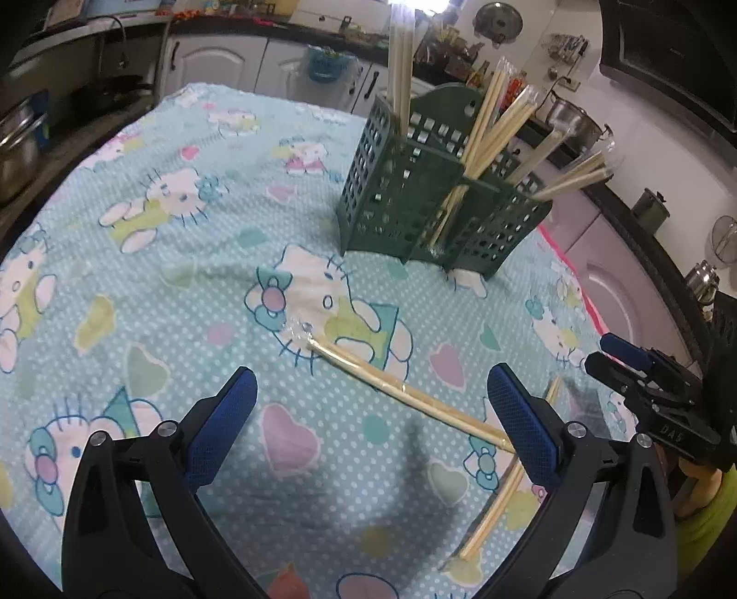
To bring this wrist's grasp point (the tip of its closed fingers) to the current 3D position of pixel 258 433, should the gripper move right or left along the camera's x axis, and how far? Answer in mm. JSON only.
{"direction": "left", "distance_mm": 54}

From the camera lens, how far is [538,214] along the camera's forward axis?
0.741ft

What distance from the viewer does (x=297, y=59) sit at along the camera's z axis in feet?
2.480

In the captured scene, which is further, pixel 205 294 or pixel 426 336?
pixel 426 336

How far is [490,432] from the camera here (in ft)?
0.542

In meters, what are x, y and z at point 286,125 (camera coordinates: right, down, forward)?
(-0.125, -0.260, 0.371)

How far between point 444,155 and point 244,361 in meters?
0.182

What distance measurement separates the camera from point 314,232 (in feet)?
0.760

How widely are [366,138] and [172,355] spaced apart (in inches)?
8.11

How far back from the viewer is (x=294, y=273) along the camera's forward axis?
0.196 m

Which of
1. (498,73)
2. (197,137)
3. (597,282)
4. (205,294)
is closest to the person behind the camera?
(205,294)

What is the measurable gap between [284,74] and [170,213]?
38.79 inches

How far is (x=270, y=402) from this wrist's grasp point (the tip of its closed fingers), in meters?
0.055

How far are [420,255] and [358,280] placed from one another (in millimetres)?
74

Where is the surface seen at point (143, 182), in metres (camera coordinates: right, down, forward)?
(-0.215, -0.107, 0.194)

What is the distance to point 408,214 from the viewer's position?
0.709 feet

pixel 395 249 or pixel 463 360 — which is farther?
pixel 395 249

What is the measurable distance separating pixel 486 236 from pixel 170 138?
0.386 m

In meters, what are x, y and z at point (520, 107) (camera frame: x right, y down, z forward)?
(0.145, -0.177, 0.198)

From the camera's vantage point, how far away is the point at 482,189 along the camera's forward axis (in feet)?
0.660

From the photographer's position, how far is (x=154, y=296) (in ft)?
0.460

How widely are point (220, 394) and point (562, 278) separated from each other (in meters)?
0.459

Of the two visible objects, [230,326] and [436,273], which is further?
[436,273]

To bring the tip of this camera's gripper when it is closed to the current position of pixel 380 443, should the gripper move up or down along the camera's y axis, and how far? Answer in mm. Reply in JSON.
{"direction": "down", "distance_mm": 48}

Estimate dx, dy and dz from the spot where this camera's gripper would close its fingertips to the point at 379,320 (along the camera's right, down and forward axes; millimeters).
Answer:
(8, -16, 67)

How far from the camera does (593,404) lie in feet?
0.752

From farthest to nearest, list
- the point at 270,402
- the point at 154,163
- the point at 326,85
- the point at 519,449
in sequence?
the point at 326,85 → the point at 154,163 → the point at 270,402 → the point at 519,449
